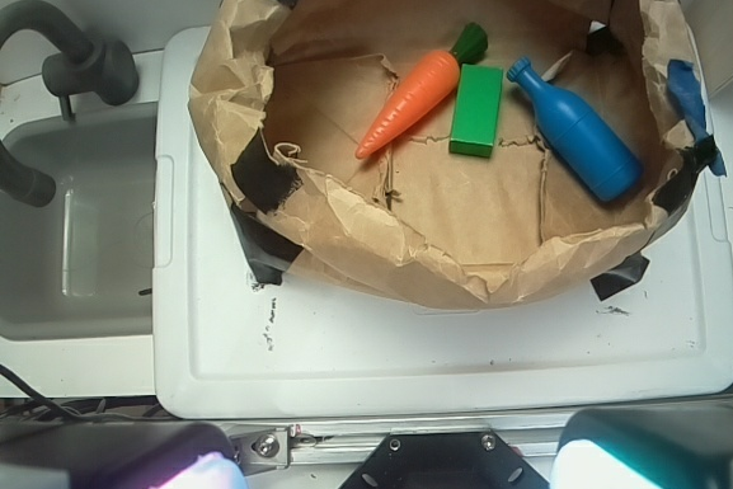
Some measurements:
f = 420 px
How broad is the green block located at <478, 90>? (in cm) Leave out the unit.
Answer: 2.9
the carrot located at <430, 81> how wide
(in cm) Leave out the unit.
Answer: 2.6
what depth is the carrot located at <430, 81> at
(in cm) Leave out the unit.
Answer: 27.4
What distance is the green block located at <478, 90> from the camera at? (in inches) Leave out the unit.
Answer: 11.0
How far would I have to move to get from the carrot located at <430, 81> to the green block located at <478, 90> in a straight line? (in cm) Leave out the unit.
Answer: 3.4
